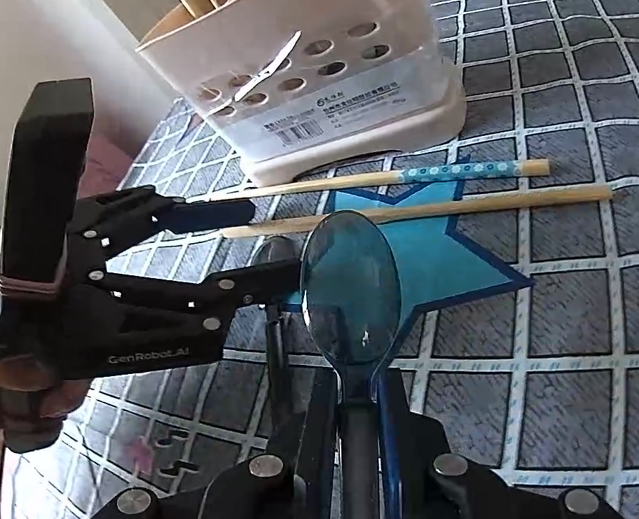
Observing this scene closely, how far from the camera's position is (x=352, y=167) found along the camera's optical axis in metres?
0.258

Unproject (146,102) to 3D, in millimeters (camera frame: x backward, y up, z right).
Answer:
(-852, 345, -385)

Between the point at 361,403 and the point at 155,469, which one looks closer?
the point at 361,403

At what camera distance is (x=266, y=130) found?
249mm

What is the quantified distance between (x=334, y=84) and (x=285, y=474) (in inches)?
7.58

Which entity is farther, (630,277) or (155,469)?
(155,469)

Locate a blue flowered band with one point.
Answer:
[405, 176]

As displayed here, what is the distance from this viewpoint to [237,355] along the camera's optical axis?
22.0 cm

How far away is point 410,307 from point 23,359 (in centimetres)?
16.8

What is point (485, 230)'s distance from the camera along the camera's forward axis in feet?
0.608

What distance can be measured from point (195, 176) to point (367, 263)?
0.883ft

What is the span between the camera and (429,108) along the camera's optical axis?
0.723 ft

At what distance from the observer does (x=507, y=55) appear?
0.820 feet

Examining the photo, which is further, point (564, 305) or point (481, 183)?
point (481, 183)

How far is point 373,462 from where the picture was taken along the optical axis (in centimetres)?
9.8

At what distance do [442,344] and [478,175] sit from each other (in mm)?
88

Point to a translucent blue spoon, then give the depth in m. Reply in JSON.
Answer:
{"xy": [352, 288], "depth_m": 0.134}

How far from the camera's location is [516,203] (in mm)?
183

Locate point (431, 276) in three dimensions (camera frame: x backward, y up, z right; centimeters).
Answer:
(-18.7, -0.7, 4.9)
